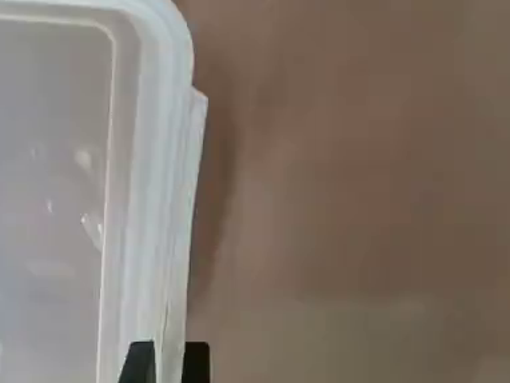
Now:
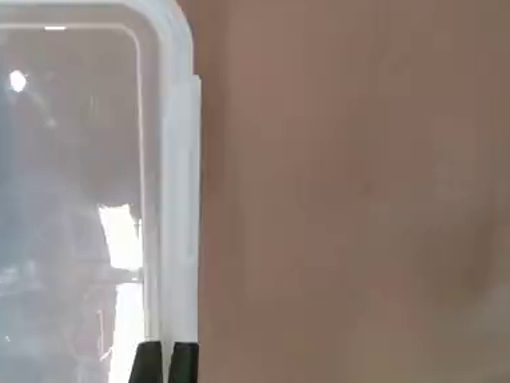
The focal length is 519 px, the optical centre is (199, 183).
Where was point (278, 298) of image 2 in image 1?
out of view
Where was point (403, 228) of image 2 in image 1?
[349, 339]
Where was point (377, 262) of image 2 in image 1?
[307, 376]
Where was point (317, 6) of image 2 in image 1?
[241, 16]
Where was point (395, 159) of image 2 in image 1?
[346, 249]
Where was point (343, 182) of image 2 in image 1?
[266, 271]
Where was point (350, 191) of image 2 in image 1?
[275, 284]
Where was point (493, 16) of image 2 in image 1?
out of view
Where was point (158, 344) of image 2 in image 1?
on the gripper
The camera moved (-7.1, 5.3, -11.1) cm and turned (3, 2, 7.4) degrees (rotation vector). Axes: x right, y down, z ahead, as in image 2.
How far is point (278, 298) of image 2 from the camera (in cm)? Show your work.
Match in image 1: out of view, so can't triangulate
Estimated depth ≈ 39.1 cm
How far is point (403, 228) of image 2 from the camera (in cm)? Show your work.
Match in image 1: (349, 339)
Lens distortion: small
Without the rotation = (349, 339) rotated by (-3, -2, -7.4) degrees = (352, 348)
Shift in y = 348 - 228 = 120 px
Pixels from centre = 348 - 183 = 165 px
Depth = (focal length · move down - pixels from centre · move ahead) / shift = (519 · 5.3 - 165 · (-11.1)) / 120 = (2750.7 - (-1831.5)) / 120 = 4582.2 / 120 = 38.2 cm
